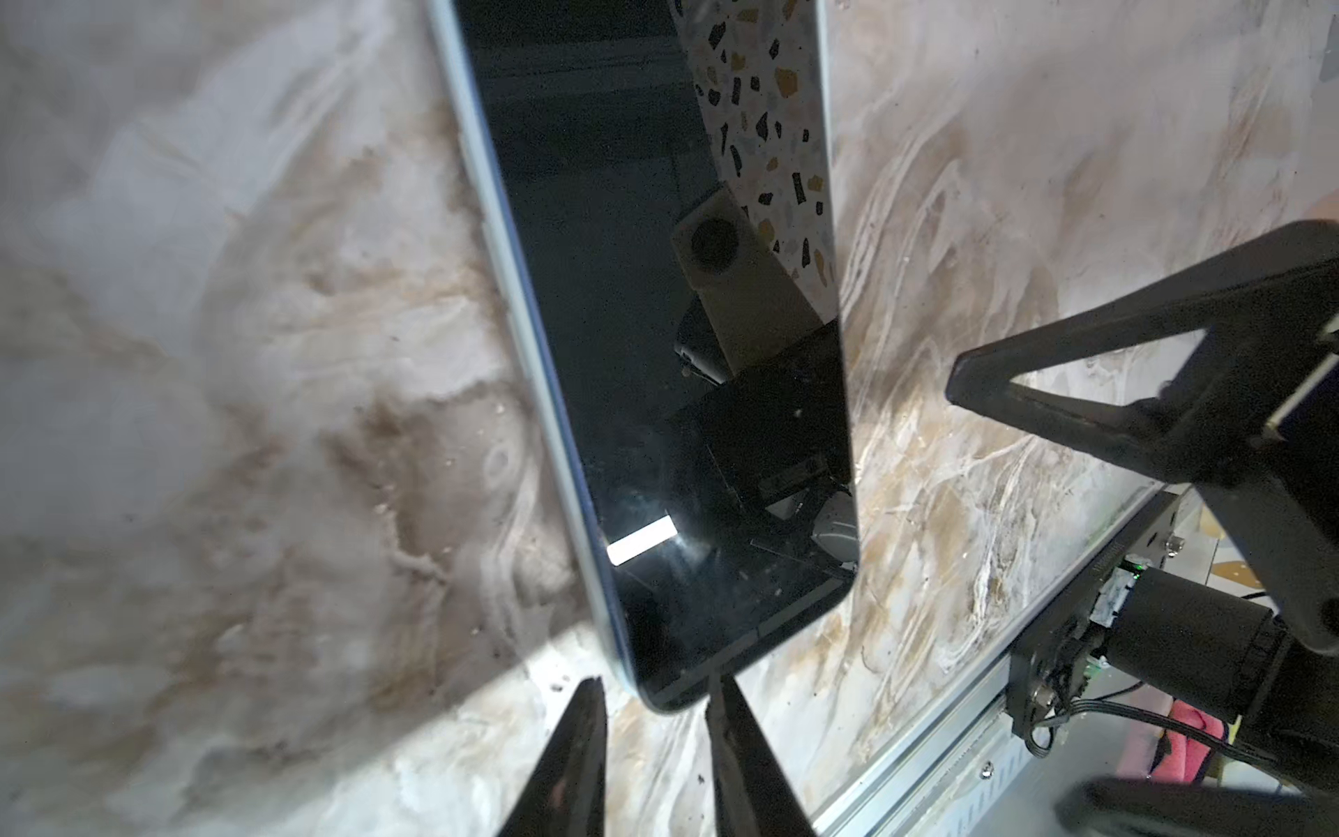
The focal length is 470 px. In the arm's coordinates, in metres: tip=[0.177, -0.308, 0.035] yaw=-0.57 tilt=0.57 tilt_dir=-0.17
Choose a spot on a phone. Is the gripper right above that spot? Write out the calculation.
Phone: at (574, 74)
Where the gripper would land: (625, 668)
Error right in the picture ≈ -0.005 m
Error up in the picture ≈ 0.108 m
Picture right, in the arm's axes = (cos(yaw), sin(yaw)) = (cos(-0.57), sin(-0.57)) = (0.842, -0.540)
Picture up, in the arm's axes = (-sin(yaw), cos(yaw)) = (0.540, 0.842)
Move = error right * picture right + error up * picture up = -0.005 * (0.842, -0.540) + 0.108 * (0.540, 0.842) = (0.054, 0.094) m
New position = tip + move = (0.177, -0.308) + (0.054, 0.094) = (0.231, -0.214) m
Length of the move = sqrt(0.054^2 + 0.094^2) = 0.108 m
Lined up (within 0.02 m)? 0.108 >= 0.02, so no
